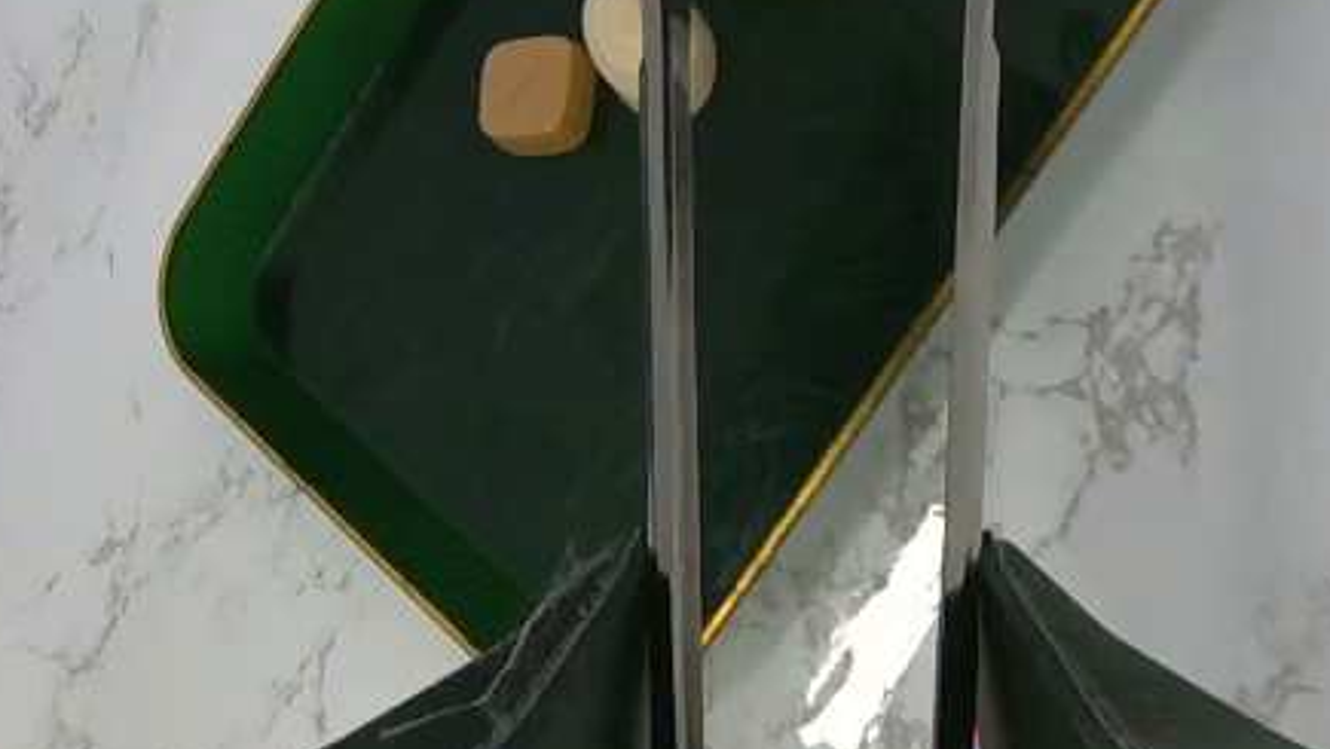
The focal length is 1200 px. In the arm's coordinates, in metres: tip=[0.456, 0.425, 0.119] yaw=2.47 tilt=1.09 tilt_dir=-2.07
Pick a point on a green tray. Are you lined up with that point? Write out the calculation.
Green tray: pixel (411, 307)
Where the gripper would land if it went straight down: (981, 593)
Offset right in the picture ≈ -0.142 m
Offset up in the picture ≈ 0.075 m
Picture right, in the arm's axes = (cos(yaw), sin(yaw)) = (cos(2.47), sin(2.47)) = (-0.783, 0.622)
Picture up, in the arm's axes = (-sin(yaw), cos(yaw)) = (-0.622, -0.783)
Move = offset right × picture right + offset up × picture up = -0.142 × (-0.783, 0.622) + 0.075 × (-0.622, -0.783) = (0.065, -0.147) m
New position = tip + move = (0.456, 0.425) + (0.065, -0.147) = (0.521, 0.278) m
Length of the move = √(0.065² + (-0.147)²) = 0.161 m
Lined up (within 0.02 m)? 0.161 ≥ 0.02, so no
